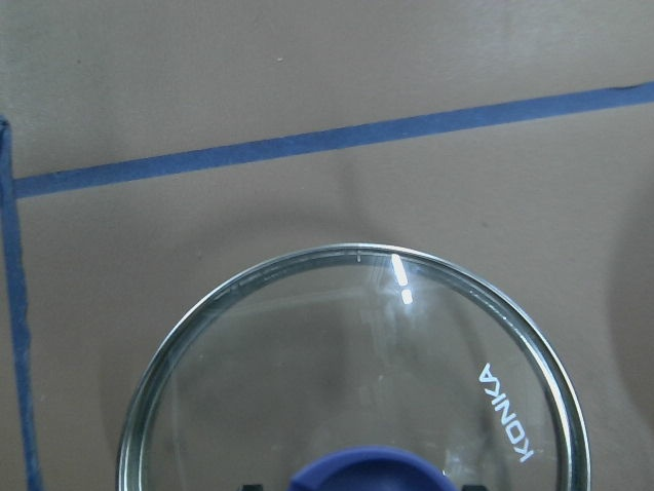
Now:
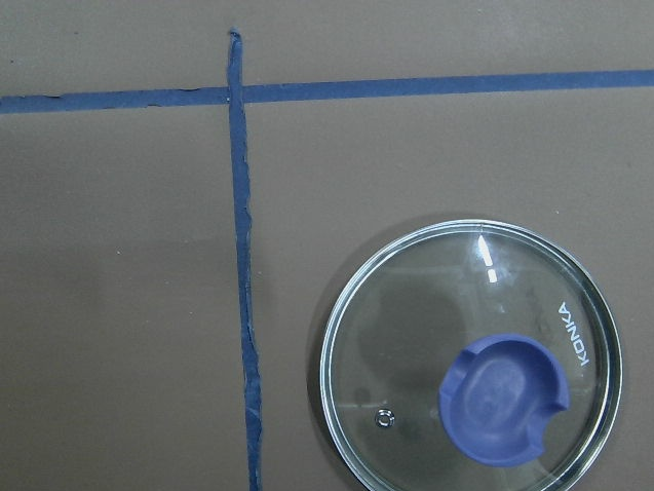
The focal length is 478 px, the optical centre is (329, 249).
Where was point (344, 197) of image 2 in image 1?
[136, 299]
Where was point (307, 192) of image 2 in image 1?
[92, 297]
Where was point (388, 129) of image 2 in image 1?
[184, 213]
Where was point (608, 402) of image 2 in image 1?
out of view
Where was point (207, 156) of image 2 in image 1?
out of view
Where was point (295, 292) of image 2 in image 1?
[84, 418]
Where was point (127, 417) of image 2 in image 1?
out of view
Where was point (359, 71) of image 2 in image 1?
[145, 148]
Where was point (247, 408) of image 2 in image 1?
out of view
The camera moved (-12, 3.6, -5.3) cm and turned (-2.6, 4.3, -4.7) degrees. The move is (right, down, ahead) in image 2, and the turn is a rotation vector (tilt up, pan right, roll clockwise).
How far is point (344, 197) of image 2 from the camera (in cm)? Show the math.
Match in image 1: (136, 299)
Lens distortion: small
Corrected for the turn = (136, 299) rotated by (2.6, -4.3, 4.7) degrees = (91, 261)
Shift in x = 91 − 344 = -253 px
Pixels from centre = 91 − 329 = -238 px
Depth = (focal length × move right − pixels from centre × move ahead) ÷ shift = (478 × (-12) − (-238) × (-5.3)) ÷ (-253) = (-5736 − 1261.4) ÷ (-253) = -6997.4 ÷ (-253) = 27.7 cm
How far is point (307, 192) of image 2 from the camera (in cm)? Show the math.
Match in image 1: (92, 297)
Lens distortion: small
Corrected for the turn = (92, 297) rotated by (2.6, -4.3, 4.7) degrees = (44, 255)
Shift in x = 44 − 307 = -263 px
Pixels from centre = 44 − 329 = -285 px
Depth = (focal length × move right − pixels from centre × move ahead) ÷ shift = (478 × (-12) − (-285) × (-5.3)) ÷ (-263) = (-5736 − 1510.5) ÷ (-263) = -7246.5 ÷ (-263) = 27.6 cm
